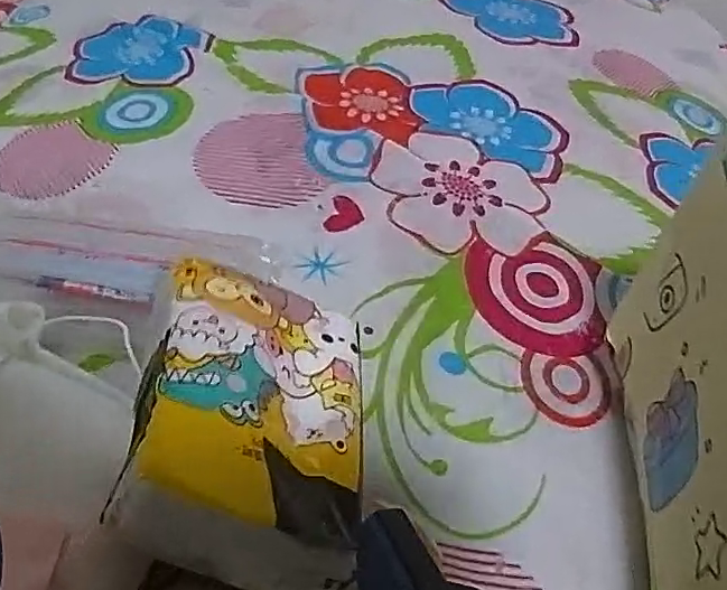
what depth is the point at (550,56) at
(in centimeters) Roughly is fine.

It's roughly 35 centimeters from the lens.

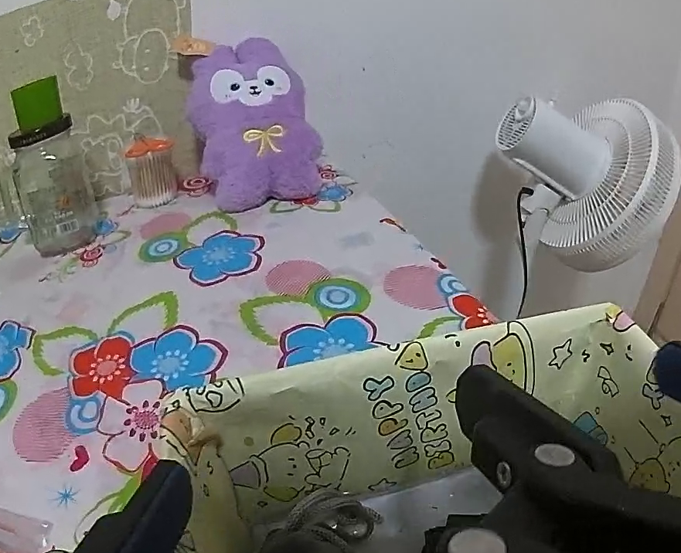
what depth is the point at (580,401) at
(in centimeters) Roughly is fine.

It's roughly 20 centimeters from the lens.

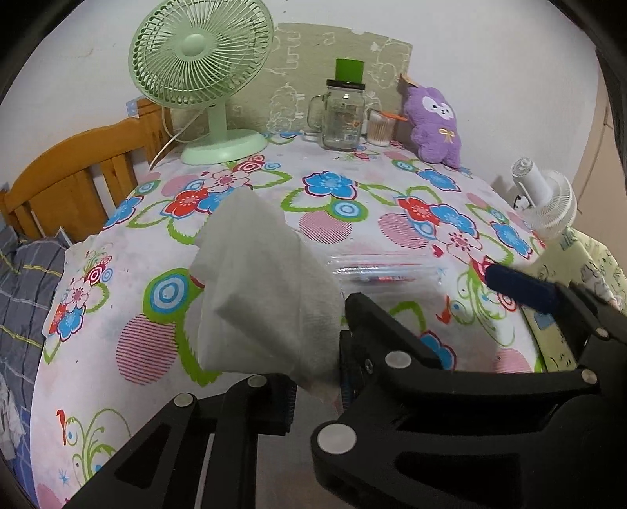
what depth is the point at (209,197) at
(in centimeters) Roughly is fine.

It's roughly 27 centimeters from the lens.

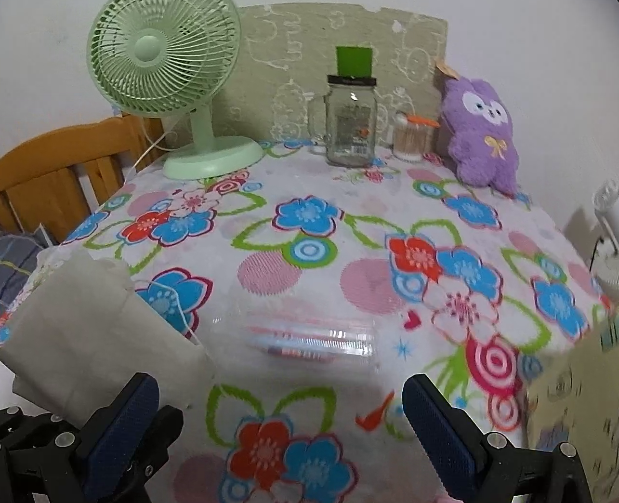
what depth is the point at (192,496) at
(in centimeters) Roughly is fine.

It's roughly 10 centimeters from the lens.

